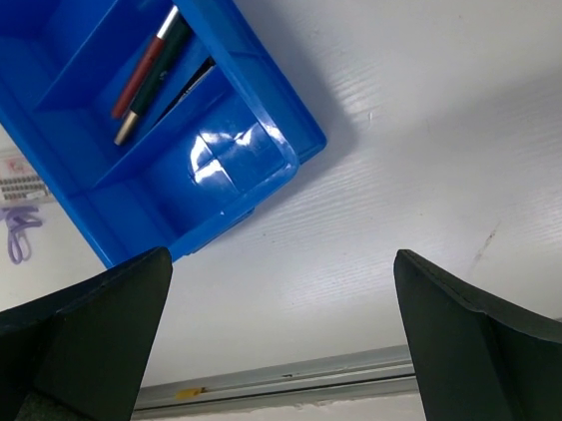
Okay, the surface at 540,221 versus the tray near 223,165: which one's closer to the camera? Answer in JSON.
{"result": "surface at 540,221"}
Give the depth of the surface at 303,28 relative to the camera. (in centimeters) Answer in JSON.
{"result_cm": 29.2}
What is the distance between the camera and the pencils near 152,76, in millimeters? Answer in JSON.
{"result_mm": 333}
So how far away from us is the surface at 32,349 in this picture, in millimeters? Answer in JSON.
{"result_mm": 78}
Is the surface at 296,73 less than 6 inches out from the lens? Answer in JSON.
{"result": false}
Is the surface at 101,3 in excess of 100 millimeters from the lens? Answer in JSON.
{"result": true}
